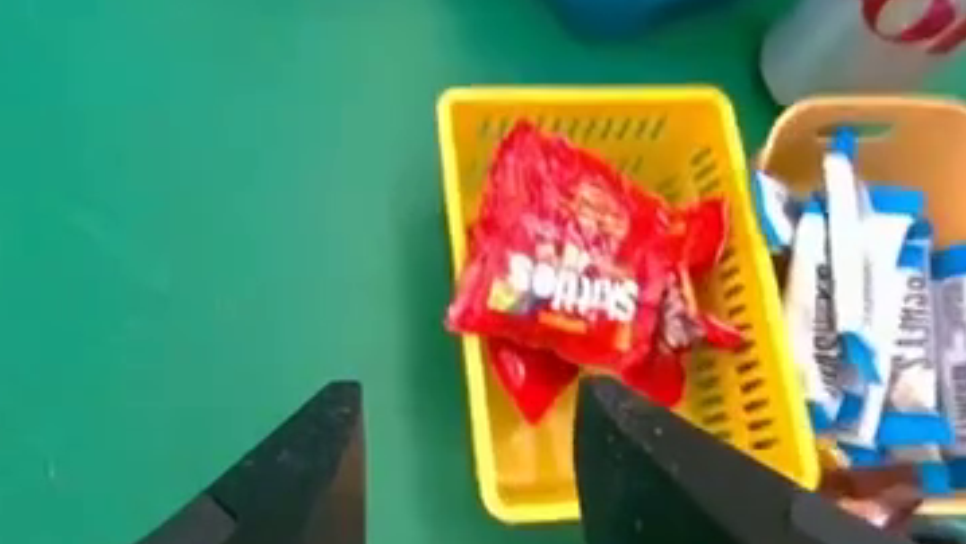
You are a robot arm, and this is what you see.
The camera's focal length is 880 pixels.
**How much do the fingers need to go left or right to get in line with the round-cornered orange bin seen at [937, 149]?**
right 0.213 meters

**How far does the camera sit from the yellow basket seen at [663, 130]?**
0.343 meters

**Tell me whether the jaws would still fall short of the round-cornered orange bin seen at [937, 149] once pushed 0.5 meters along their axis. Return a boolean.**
false

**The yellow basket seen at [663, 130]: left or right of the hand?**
right

